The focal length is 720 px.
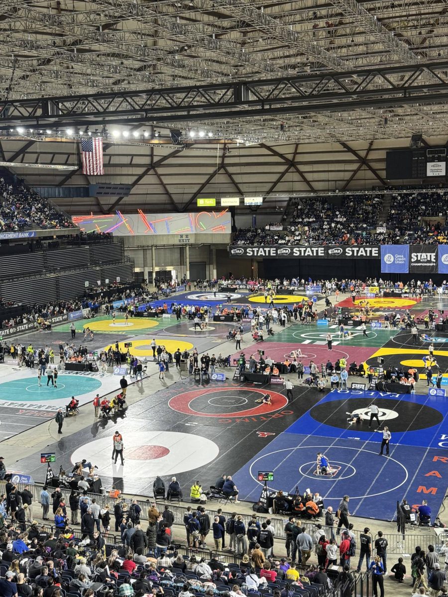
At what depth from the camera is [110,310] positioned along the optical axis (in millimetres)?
64562

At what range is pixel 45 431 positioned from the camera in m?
31.9

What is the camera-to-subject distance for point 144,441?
30.3 m

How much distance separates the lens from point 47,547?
55.5 feet

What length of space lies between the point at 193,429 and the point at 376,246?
4645 centimetres

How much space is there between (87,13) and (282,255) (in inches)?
2221

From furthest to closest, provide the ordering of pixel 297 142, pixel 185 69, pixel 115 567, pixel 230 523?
1. pixel 297 142
2. pixel 185 69
3. pixel 230 523
4. pixel 115 567

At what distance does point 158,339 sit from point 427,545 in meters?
33.8

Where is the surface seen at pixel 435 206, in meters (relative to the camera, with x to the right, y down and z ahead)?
(22.73, -9.88, 77.19)

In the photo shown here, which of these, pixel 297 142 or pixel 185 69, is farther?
pixel 297 142

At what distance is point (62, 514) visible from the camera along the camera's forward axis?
2070cm

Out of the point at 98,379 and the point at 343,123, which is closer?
the point at 98,379

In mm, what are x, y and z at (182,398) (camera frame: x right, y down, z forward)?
(-2116, 5106, 36531)

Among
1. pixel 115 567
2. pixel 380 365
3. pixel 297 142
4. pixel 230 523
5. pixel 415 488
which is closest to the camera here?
pixel 115 567

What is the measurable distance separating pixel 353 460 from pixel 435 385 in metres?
11.1

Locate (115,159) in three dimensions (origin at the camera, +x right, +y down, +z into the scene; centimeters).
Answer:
(-1150, -1466, 7588)

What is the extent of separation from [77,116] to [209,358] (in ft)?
52.2

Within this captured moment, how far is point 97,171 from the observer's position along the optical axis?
61844 mm

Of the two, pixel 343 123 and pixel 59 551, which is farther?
pixel 343 123

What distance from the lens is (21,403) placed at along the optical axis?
36.2 metres

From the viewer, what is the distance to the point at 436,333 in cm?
5091

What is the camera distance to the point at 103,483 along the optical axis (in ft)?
85.3

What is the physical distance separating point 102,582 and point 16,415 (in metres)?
21.2
